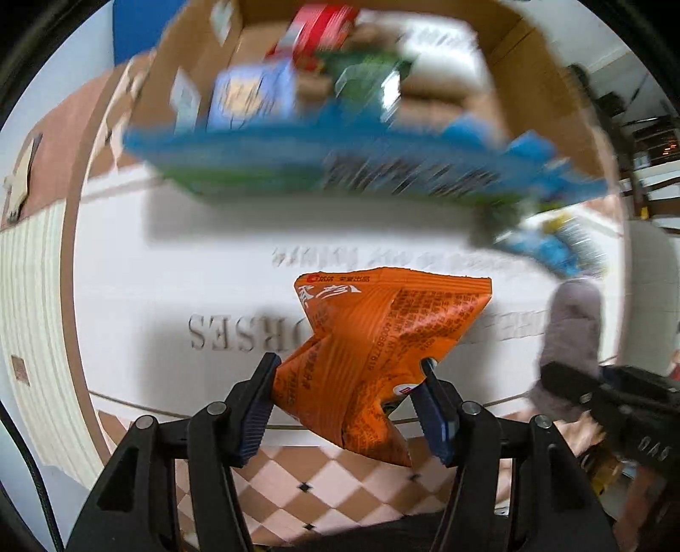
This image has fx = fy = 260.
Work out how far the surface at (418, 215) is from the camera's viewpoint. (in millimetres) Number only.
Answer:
204
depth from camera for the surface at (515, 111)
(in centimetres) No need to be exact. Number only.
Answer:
18
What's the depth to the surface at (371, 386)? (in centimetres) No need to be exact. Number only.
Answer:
8
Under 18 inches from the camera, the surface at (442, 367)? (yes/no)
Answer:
yes
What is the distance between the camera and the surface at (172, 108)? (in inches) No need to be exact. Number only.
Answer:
5
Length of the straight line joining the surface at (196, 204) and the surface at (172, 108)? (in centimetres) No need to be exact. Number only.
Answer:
9
